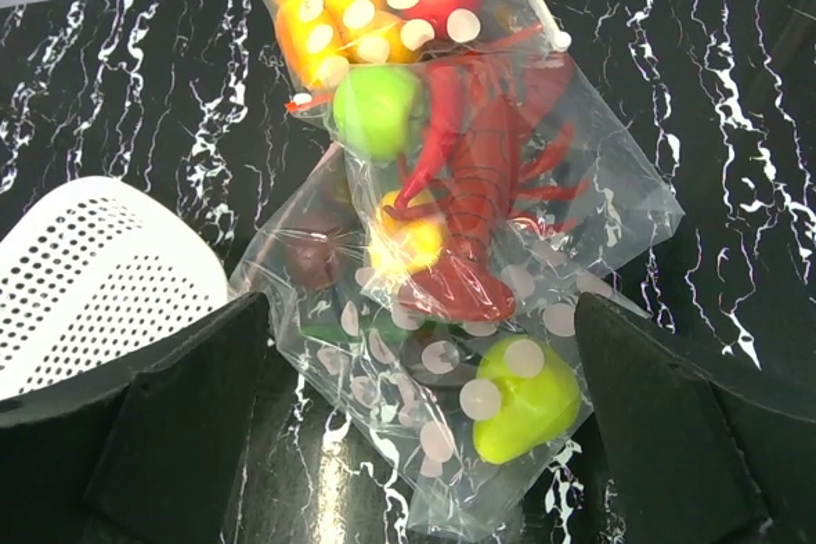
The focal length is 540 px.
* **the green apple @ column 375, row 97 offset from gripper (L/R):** 3.7 cm left
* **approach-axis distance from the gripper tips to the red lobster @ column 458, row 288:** 13.4 cm
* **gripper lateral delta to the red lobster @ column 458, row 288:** 2.5 cm right
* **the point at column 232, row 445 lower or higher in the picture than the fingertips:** lower
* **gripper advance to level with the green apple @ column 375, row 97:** 28.2 cm
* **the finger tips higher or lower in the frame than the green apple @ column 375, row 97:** lower
